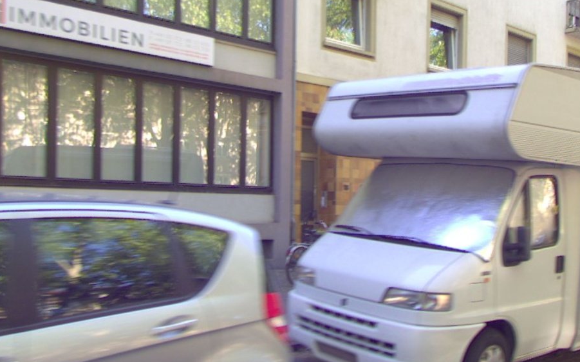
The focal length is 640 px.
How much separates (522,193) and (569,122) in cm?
71

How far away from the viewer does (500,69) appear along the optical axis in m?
5.19

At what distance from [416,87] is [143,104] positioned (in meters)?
6.97

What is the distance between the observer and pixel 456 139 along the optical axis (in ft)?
17.5

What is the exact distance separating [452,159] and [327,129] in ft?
4.11

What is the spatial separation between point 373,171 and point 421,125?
1211mm

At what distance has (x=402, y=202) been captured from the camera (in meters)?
6.26

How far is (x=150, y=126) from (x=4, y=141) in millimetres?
2514

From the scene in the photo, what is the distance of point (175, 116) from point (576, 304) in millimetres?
7751

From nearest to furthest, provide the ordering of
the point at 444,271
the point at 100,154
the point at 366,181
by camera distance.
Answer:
the point at 444,271 → the point at 366,181 → the point at 100,154

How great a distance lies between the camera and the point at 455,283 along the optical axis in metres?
4.91

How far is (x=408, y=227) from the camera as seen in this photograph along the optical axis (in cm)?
565

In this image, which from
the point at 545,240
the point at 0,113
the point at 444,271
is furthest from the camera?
the point at 0,113

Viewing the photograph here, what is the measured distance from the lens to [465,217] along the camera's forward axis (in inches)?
220

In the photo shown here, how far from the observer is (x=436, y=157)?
6203 mm

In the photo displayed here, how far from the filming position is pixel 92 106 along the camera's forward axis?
35.3 ft

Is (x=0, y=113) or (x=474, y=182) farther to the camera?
(x=0, y=113)

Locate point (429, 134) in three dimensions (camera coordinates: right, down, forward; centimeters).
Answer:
(120, -38, 549)

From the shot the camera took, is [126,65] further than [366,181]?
Yes

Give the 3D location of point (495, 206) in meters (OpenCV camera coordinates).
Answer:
(1.79, 0.21, 5.53)

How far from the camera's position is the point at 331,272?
18.2 ft

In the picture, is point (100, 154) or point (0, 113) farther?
point (100, 154)

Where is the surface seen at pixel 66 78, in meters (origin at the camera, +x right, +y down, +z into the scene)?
(-3.68, -1.62, 10.68)
